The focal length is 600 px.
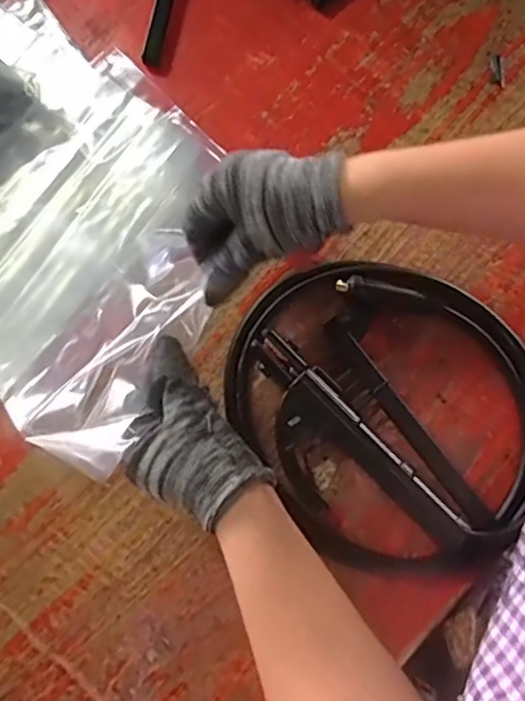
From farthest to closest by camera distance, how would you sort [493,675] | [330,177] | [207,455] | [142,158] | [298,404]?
1. [142,158]
2. [298,404]
3. [207,455]
4. [330,177]
5. [493,675]

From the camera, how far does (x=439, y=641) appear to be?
46.5 cm

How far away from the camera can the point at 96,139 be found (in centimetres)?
50.3

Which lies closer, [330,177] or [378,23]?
[330,177]

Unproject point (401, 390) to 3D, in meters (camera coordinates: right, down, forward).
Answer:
(0.108, 0.028, 0.470)

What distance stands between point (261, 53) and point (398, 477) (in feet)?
1.231

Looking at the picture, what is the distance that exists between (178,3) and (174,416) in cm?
39.0

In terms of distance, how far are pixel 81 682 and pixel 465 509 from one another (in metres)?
0.292

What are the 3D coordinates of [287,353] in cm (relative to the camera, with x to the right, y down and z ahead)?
(2.0, -0.1, 46.0)

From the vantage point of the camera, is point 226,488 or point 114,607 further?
point 114,607

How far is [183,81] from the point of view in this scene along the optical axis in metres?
0.511

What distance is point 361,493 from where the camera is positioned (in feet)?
1.533

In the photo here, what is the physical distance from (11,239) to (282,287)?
0.226 meters

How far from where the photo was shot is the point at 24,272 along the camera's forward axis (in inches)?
19.43

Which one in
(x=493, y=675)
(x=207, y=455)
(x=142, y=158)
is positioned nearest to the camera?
(x=493, y=675)

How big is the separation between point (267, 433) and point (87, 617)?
17.8cm

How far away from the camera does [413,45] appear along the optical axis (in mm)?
497

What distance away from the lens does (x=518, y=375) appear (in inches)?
17.64

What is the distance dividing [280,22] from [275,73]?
0.051m

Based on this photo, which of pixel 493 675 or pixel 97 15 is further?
pixel 97 15

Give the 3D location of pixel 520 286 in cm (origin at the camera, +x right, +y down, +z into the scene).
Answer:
(20.7, -5.3, 46.9)

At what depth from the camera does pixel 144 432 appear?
15.72 inches

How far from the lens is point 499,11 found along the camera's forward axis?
1.625 ft
